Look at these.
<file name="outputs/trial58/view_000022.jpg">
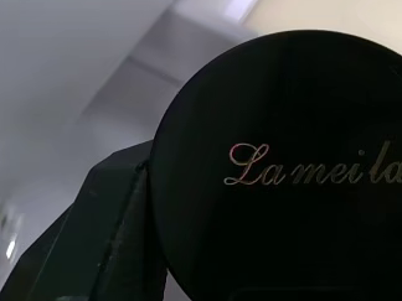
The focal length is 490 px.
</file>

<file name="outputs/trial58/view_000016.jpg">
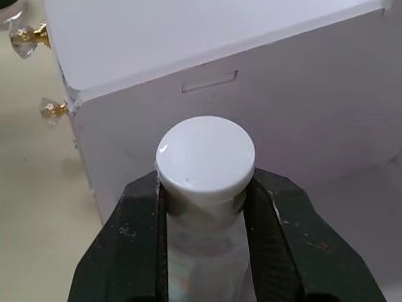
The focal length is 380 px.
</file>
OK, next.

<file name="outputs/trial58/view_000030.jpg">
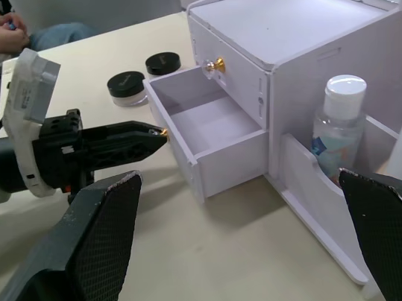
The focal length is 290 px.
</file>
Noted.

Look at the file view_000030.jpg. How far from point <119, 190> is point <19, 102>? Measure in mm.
Roughly 185 mm

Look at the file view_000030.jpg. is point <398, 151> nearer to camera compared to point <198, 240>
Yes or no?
Yes

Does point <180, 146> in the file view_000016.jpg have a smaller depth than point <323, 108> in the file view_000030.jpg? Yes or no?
Yes

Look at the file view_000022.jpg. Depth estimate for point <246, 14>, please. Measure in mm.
Roughly 201 mm

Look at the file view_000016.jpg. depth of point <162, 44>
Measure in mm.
Roughly 134 mm

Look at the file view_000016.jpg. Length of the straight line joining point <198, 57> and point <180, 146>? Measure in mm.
Roughly 50 mm

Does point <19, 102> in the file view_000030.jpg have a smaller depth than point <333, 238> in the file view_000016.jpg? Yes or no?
No

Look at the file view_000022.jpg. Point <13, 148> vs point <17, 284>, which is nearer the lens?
Point <17, 284>

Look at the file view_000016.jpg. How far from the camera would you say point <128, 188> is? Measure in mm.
Roughly 84 mm

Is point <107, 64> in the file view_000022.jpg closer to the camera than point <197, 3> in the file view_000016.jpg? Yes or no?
Yes

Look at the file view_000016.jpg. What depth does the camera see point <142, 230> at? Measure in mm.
Roughly 69 mm

